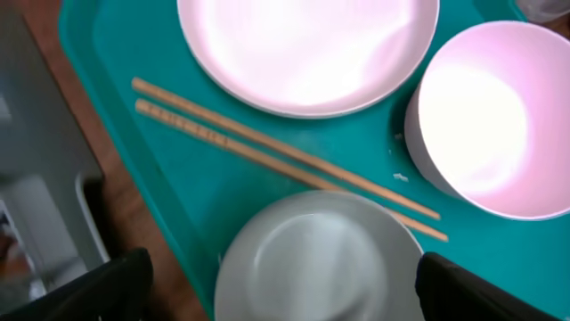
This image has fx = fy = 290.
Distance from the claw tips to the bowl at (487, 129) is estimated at 196 millimetres.
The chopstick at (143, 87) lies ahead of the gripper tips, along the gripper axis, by 141 millimetres.
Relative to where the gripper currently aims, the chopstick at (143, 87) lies 104 millimetres left and 28 millimetres up.
